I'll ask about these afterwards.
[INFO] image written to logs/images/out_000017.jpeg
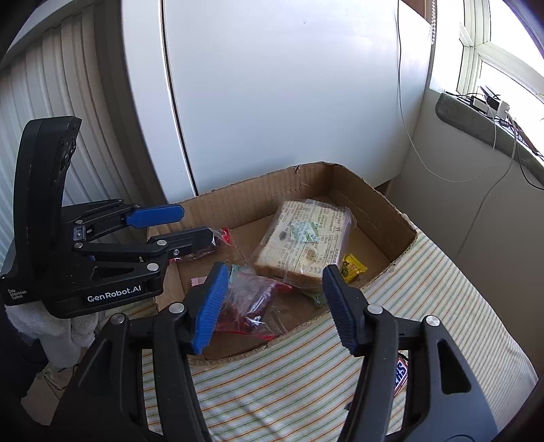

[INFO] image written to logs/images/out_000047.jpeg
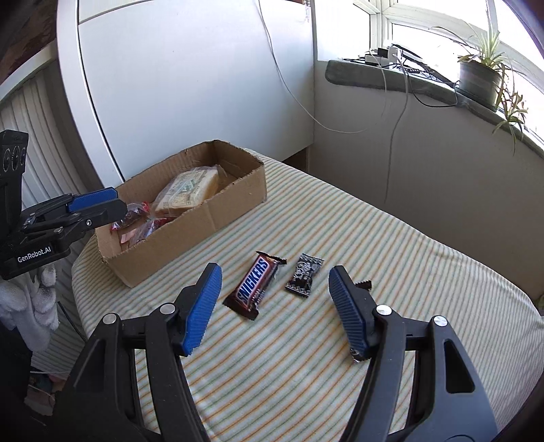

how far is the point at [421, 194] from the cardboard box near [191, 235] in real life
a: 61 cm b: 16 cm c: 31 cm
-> a
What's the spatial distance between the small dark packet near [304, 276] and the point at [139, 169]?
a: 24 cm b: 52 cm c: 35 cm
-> c
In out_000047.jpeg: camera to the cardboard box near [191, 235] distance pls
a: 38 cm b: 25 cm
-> b
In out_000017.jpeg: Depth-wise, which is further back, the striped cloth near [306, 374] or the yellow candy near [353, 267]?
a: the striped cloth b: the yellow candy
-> b
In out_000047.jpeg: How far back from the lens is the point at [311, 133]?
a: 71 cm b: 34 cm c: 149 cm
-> a
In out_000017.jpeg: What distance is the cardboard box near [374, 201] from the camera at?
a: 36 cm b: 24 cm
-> b
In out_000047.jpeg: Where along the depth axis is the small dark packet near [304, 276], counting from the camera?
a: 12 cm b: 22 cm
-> b
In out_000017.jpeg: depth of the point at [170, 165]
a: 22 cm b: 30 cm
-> a
